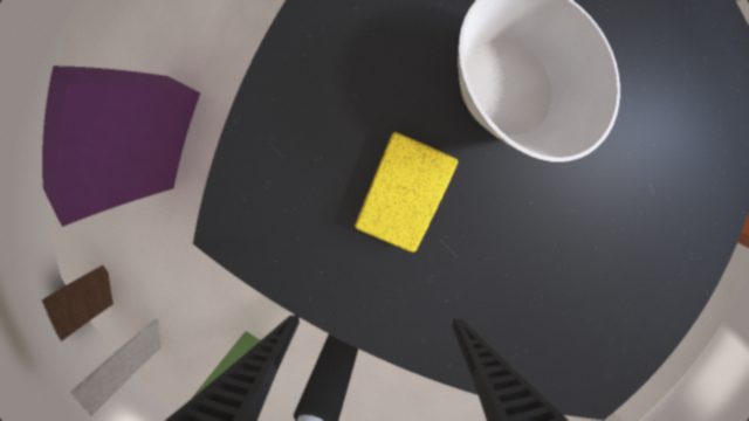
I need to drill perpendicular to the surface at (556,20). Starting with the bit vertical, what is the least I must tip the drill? About 80 degrees.
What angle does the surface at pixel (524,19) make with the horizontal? About 79 degrees.
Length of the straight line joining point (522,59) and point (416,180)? About 17.8 centimetres.
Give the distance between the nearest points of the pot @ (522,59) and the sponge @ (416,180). About 4.0 centimetres.
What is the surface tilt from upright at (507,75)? About 90 degrees.
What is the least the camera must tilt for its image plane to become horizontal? About 17 degrees.
